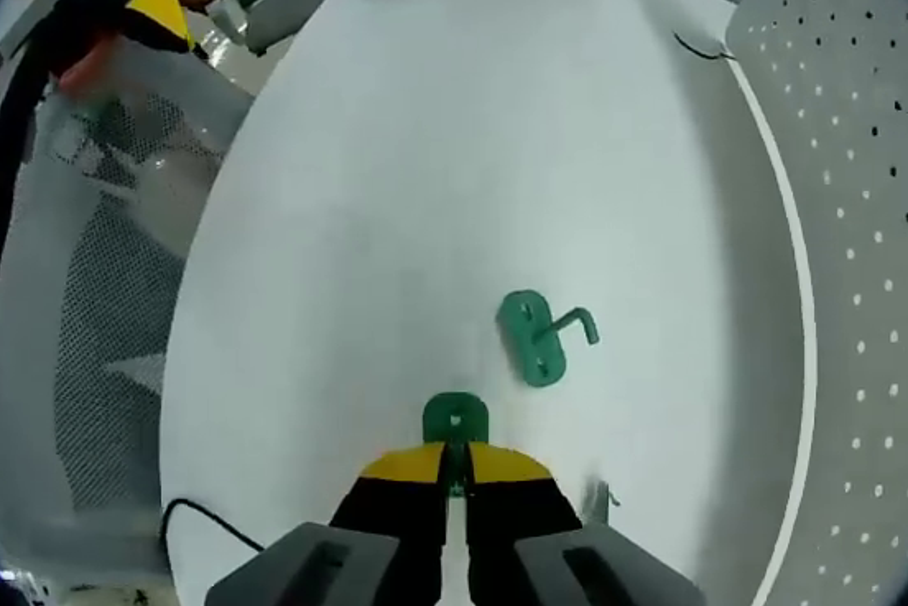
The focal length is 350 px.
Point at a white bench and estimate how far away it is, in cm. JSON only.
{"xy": [420, 172], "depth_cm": 19.0}
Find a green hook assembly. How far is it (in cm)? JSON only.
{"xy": [540, 338], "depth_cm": 14.7}
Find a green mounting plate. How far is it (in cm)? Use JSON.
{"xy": [453, 424], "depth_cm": 12.4}
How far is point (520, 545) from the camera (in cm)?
5.4
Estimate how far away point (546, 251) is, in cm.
16.8
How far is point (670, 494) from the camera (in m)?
0.124
